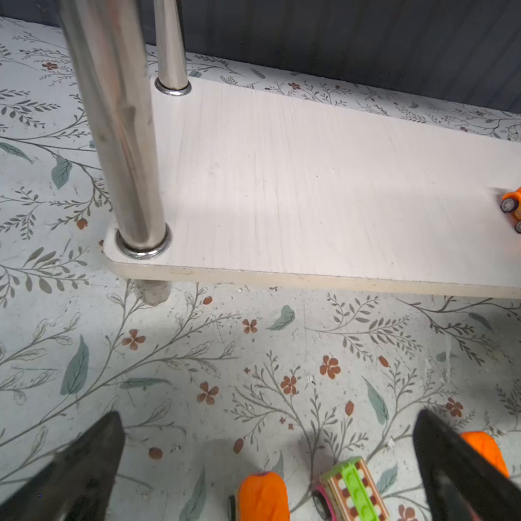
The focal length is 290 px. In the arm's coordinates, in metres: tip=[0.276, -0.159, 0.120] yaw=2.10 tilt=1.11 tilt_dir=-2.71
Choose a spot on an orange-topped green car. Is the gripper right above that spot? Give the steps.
Orange-topped green car: at (263, 496)
Going straight down, the gripper lands at: (228, 459)
Error right in the picture ≈ 0.015 m
Error up in the picture ≈ -0.017 m
Picture right, in the arm's axes = (cos(yaw), sin(yaw)) = (cos(2.10), sin(2.10)) = (-0.505, 0.863)
Picture up, in the arm's axes = (-sin(yaw), cos(yaw)) = (-0.863, -0.505)
Move = error right × picture right + error up × picture up = 0.015 × (-0.505, 0.863) + (-0.017) × (-0.863, -0.505) = (0.007, 0.022) m
New position = tip + move = (0.276, -0.159) + (0.007, 0.022) = (0.283, -0.137) m
Length of the move = √(0.007² + 0.022²) = 0.023 m
Lined up (within 0.02 m)? 0.023 ≥ 0.02, so no
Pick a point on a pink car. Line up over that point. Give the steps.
Pink car: at (351, 492)
Going straight down, the gripper lands at: (228, 459)
Error right in the picture ≈ 0.063 m
Error up in the picture ≈ -0.016 m
Picture right, in the arm's axes = (cos(yaw), sin(yaw)) = (cos(2.10), sin(2.10)) = (-0.505, 0.863)
Picture up, in the arm's axes = (-sin(yaw), cos(yaw)) = (-0.863, -0.505)
Move = error right × picture right + error up × picture up = 0.063 × (-0.505, 0.863) + (-0.016) × (-0.863, -0.505) = (-0.018, 0.062) m
New position = tip + move = (0.276, -0.159) + (-0.018, 0.062) = (0.258, -0.097) m
Length of the move = √((-0.018)² + 0.062²) = 0.065 m
Already lined up (within 0.02 m)? 0.065 ≥ 0.02, so no
